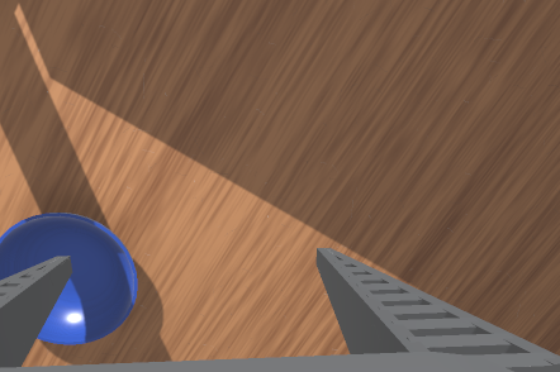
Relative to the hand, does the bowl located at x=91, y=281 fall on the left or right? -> left
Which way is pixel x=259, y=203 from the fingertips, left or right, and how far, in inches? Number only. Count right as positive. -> 1.8
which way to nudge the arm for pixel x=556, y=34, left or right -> right
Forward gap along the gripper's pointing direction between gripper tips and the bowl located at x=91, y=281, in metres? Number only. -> 0.275
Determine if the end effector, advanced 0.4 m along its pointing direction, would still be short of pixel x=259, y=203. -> No
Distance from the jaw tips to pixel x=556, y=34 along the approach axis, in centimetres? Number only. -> 28.9
